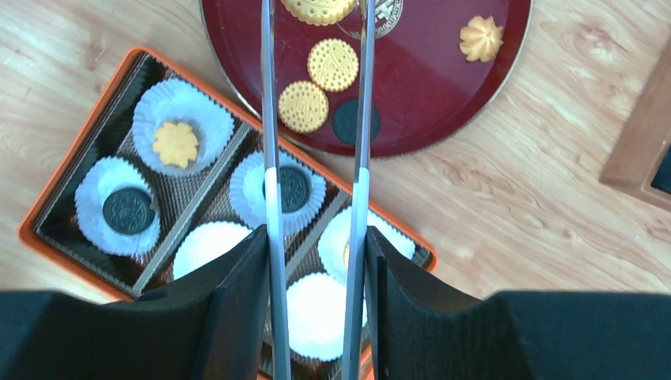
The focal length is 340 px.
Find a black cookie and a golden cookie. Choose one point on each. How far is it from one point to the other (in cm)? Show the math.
Black cookie: at (129, 214), depth ≈ 32.7 cm
Golden cookie: at (331, 58), depth ≈ 31.9 cm
Offset in the image plane ≈ 24.5 cm
Depth offset = 32.7 - 31.9 = 0.8 cm
Distance = √(offset in the image plane² + depth offset²) = √(24.5² + 0.8²) = 24.5 cm
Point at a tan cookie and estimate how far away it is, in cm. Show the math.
Pixel: (304, 102)
Opposite edges: (303, 81), (303, 132)
Span in pixels = 132 - 81 = 51 px
Physical span ≈ 4.8 cm
Depth = focal length × physical span / span in pixels = 340 × 4.8 / 51 = 32.0 cm
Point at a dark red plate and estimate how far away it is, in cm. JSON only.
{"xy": [434, 87], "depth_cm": 33.9}
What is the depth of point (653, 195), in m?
0.322
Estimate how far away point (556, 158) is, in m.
0.361
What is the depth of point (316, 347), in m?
0.359
